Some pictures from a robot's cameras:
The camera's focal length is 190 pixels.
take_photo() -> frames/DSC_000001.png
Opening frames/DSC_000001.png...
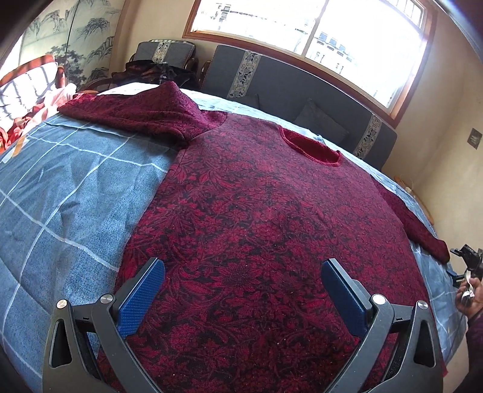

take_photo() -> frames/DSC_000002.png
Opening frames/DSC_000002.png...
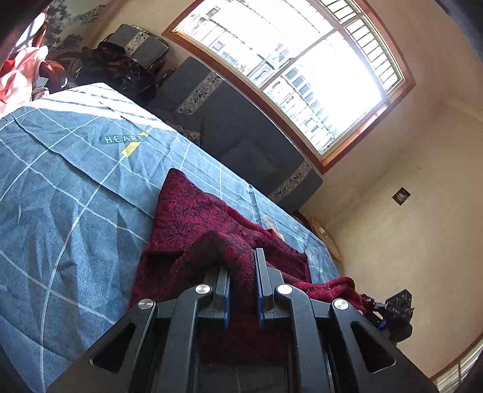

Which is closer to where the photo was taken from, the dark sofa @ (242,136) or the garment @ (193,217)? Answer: the garment
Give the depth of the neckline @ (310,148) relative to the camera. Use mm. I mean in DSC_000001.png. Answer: 371 millimetres
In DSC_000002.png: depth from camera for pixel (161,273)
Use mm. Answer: 198 millimetres
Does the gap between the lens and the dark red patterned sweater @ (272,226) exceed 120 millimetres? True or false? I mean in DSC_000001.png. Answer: true
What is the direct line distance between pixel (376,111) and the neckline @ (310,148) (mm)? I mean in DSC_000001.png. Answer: 1431 millimetres
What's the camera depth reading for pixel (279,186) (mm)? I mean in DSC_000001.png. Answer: 205 millimetres
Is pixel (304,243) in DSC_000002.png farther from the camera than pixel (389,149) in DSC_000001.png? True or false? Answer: false
